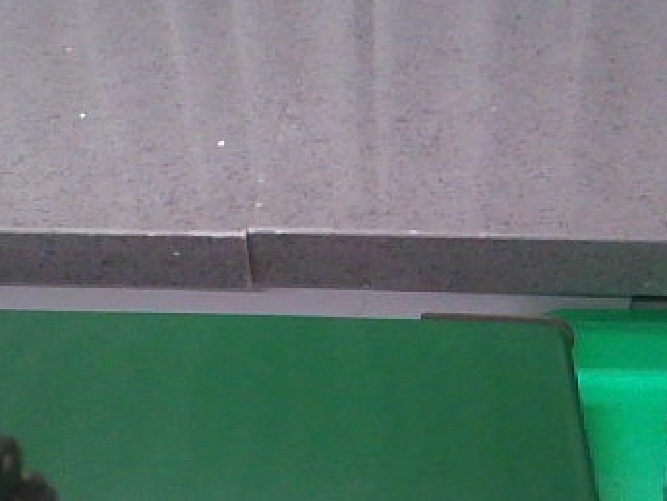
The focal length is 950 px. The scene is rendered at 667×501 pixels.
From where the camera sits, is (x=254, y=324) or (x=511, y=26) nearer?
(x=254, y=324)

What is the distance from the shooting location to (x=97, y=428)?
0.46 meters

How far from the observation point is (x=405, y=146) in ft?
2.08

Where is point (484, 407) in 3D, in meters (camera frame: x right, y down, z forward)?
(0.072, 0.075, 0.459)

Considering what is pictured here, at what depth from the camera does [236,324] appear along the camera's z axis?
1.688ft

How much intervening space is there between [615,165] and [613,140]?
0.03 metres

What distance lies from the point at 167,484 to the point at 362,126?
12.37 inches

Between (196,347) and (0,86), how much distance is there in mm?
349

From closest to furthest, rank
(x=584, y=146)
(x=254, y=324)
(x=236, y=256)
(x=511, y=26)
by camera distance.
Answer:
(x=254, y=324), (x=236, y=256), (x=584, y=146), (x=511, y=26)

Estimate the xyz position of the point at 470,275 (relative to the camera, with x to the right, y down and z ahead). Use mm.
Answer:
(80, 15, 553)

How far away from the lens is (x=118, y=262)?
22.27 inches

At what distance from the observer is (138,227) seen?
55.9 cm

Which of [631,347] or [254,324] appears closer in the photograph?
[254,324]

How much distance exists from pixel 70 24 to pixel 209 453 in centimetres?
53.3

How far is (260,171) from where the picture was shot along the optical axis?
0.61 m

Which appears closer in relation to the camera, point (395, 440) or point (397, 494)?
point (397, 494)

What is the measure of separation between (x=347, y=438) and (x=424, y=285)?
142 millimetres

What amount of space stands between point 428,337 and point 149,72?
14.53 inches

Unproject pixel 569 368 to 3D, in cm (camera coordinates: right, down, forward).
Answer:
(11.9, 5.9, 48.1)

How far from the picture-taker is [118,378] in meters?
0.48

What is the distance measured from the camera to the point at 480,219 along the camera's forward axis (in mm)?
552

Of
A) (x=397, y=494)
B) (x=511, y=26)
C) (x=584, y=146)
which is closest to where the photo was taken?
(x=397, y=494)

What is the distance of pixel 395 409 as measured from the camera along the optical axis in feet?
1.51
